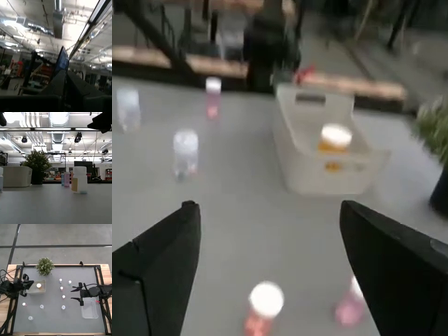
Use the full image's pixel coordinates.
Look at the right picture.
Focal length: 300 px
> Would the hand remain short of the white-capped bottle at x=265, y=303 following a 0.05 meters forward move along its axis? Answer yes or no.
Yes
